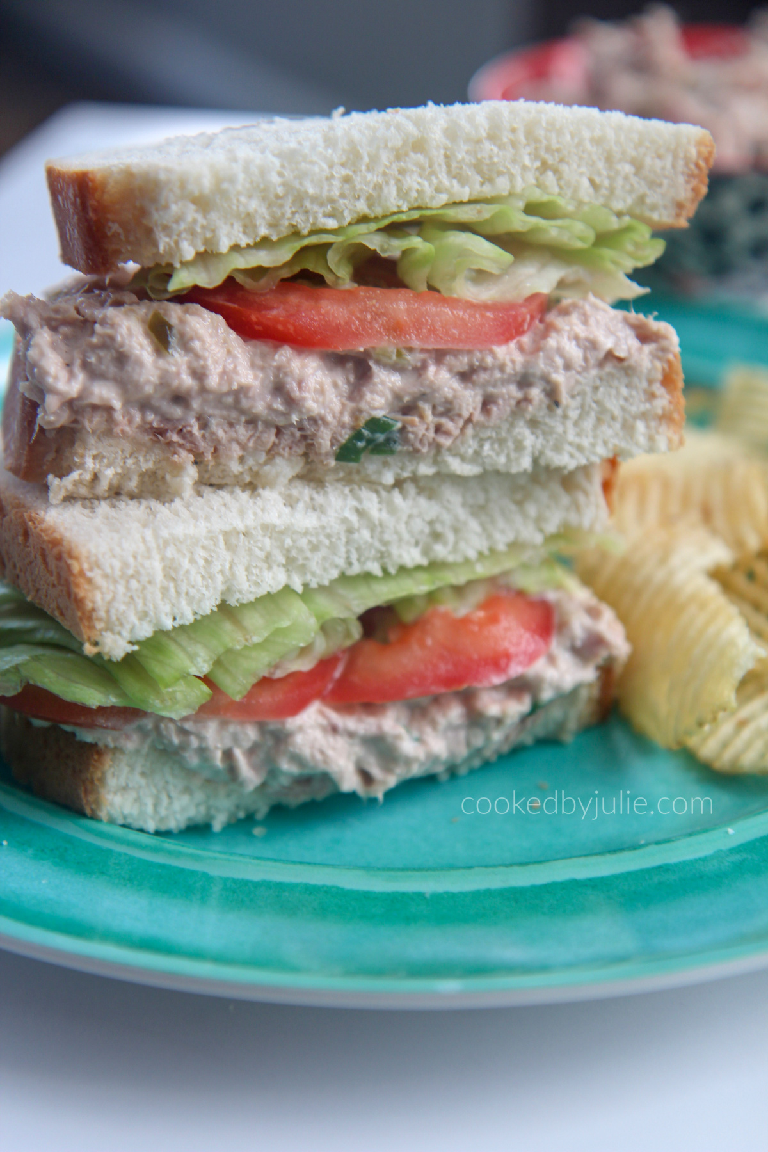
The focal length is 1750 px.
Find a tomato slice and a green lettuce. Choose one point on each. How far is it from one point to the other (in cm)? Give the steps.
Tomato slice: at (368, 318), depth ~ 29.0 cm
Green lettuce: at (448, 253), depth ~ 29.4 cm
Gap across the image ~ 1.8 cm
Depth gap = 29.4 - 29.0 = 0.4 cm
Total distance = sqrt(gap across the image**2 + depth gap**2) = sqrt(1.8**2 + 0.4**2) = 1.8 cm
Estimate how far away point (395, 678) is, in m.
0.312
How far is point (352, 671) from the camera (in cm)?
31.3
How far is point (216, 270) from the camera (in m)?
0.284
